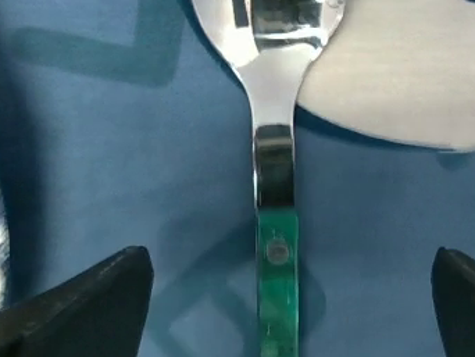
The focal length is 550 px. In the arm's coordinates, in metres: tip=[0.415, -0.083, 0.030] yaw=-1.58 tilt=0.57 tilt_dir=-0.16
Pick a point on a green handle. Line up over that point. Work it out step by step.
Green handle: at (279, 329)
Spot straight below the gripper: (285, 241)
Offset right in the image ≈ -0.002 m
Offset up in the image ≈ -0.029 m
Image right, in the arm's axes = (cos(yaw), sin(yaw)) = (cos(-1.58), sin(-1.58)) = (-0.009, -1.000)
Image up, in the arm's axes = (-sin(yaw), cos(yaw)) = (1.000, -0.009)
Move = offset right × image right + offset up × image up = -0.002 × (-0.009, -1.000) + (-0.029) × (1.000, -0.009) = (-0.029, 0.002) m
New position = tip + move = (0.415, -0.083) + (-0.029, 0.002) = (0.386, -0.081) m
Length of the move = √((-0.029)² + 0.002²) = 0.029 m
Lined up before the move (within 0.02 m)? 0.029 ≥ 0.02, so no
